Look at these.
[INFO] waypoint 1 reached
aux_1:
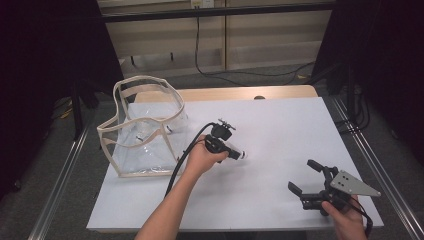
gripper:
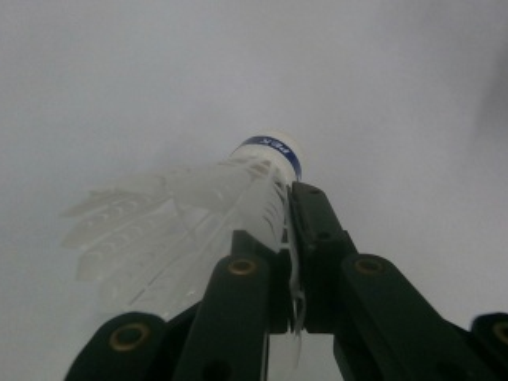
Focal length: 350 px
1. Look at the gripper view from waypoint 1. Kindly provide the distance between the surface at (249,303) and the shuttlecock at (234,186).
2.8 inches
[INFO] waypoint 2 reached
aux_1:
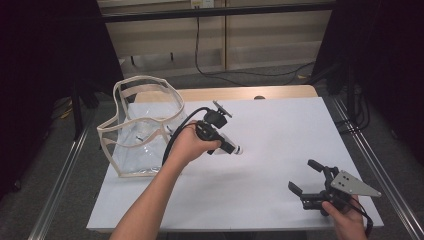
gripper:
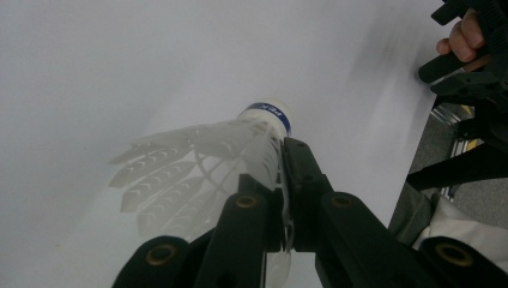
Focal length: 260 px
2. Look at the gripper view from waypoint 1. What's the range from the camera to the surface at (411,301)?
2.4 inches
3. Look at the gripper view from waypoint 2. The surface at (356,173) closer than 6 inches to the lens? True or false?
false
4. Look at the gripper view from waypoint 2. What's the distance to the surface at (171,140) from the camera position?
8.2 inches
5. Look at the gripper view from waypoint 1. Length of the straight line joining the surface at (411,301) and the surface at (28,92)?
6.1 inches
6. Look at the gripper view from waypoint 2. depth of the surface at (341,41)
11.7 inches
